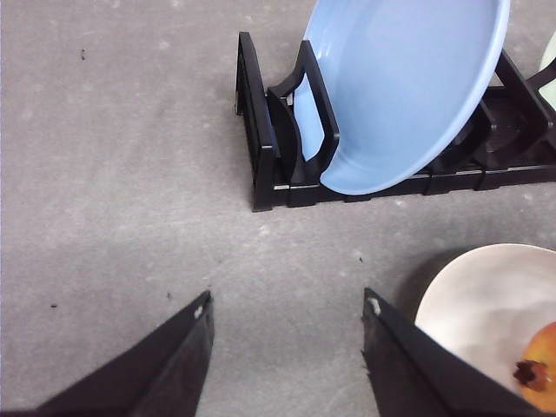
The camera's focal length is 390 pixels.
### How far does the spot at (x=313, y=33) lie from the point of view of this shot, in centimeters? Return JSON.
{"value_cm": 35.2}

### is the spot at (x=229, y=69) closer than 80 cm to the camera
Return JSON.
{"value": true}

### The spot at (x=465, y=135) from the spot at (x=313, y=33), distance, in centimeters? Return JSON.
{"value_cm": 15.9}

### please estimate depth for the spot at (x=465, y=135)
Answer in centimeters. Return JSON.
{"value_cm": 33.3}

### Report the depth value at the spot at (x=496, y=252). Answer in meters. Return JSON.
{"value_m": 0.307}

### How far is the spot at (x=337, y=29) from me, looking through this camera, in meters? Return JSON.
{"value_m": 0.348}

